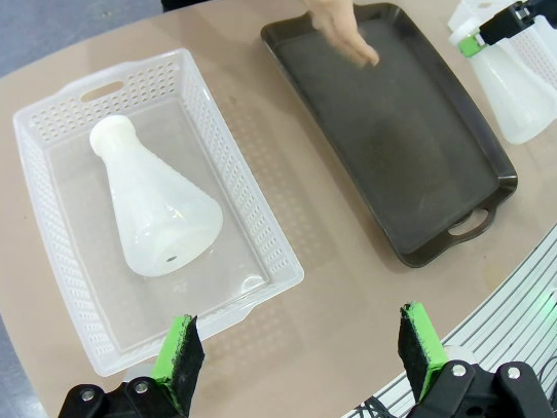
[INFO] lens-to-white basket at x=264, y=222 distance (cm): 36.5
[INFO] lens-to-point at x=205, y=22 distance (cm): 49.6
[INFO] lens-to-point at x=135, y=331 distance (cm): 36.1
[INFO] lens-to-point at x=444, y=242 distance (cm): 45.6
